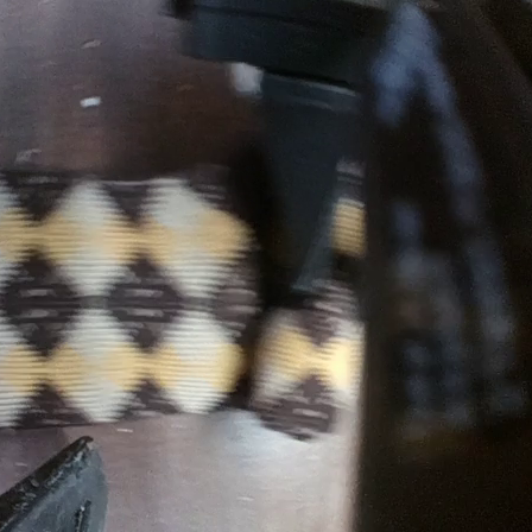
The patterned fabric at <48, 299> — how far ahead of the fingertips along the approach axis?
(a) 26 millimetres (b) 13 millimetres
a

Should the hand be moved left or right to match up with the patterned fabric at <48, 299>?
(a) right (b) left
b

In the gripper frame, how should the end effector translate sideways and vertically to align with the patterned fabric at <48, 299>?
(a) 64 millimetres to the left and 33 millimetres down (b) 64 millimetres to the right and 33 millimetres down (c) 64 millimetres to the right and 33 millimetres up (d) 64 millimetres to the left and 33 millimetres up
d

